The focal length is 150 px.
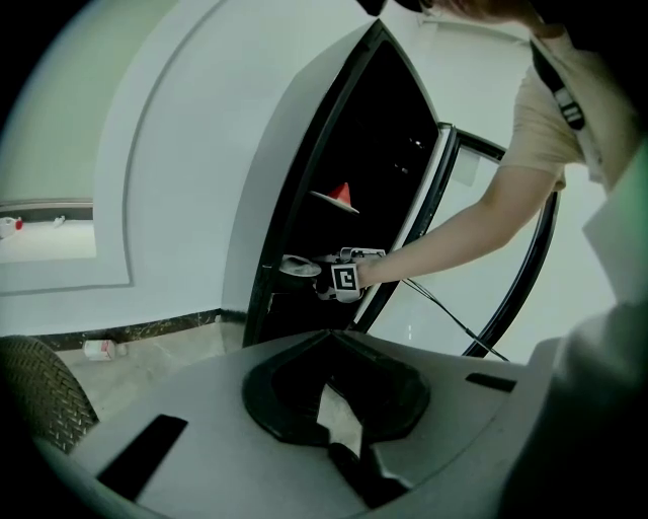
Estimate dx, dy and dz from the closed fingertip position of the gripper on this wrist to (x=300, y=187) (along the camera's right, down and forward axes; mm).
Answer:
(-44, -150, 86)

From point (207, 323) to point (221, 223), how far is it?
503 mm

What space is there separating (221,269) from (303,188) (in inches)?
20.31

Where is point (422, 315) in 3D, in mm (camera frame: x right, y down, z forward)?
(302, 184, 418)

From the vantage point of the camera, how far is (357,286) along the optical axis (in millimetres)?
281

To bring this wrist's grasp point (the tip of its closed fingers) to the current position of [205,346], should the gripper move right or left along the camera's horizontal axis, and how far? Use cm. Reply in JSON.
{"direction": "left", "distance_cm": 54.4}

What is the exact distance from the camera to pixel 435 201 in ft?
1.19

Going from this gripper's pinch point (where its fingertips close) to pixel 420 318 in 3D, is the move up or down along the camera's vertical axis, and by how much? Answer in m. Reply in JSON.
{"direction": "down", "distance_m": 0.142}

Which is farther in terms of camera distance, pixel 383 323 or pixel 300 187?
pixel 383 323

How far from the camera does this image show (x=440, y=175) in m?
0.34

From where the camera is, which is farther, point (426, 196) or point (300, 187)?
point (426, 196)

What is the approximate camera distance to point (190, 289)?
47.0 cm

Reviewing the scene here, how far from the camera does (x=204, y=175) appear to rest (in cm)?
34.0

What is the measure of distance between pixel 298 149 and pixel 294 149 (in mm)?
10

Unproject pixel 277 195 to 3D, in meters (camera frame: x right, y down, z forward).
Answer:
(-0.066, -0.084, 0.193)

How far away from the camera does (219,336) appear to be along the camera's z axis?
1.894 feet

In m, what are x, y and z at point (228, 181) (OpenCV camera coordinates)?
(-0.304, -0.233, 0.396)

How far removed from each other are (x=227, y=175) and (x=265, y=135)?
168mm

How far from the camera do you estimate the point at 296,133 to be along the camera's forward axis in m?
0.18

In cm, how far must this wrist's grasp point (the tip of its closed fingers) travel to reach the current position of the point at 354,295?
18.2

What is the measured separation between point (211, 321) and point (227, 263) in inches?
14.32

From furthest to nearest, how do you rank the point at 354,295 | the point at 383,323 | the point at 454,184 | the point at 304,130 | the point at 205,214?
the point at 383,323 > the point at 205,214 > the point at 454,184 > the point at 354,295 > the point at 304,130

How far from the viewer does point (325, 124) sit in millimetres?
167

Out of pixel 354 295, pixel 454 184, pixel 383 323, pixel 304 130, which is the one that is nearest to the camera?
pixel 304 130

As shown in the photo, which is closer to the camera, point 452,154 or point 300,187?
point 300,187

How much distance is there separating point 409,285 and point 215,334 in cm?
83.4

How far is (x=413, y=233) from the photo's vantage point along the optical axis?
0.39m
